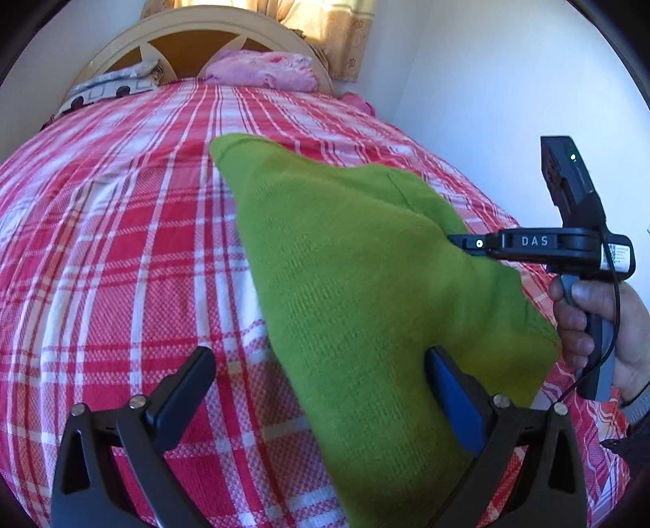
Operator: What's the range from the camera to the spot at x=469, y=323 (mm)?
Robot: Around 127 millimeters.
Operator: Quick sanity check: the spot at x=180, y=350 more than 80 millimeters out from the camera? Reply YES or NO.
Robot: YES.
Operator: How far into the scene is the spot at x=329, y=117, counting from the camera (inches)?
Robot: Around 23.0 inches.
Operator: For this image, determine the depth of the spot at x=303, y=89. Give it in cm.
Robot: Around 94.2 centimeters.
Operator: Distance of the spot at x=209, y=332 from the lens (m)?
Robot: Around 0.133 meters.
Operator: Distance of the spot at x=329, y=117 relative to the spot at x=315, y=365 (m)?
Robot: Around 0.685 meters.
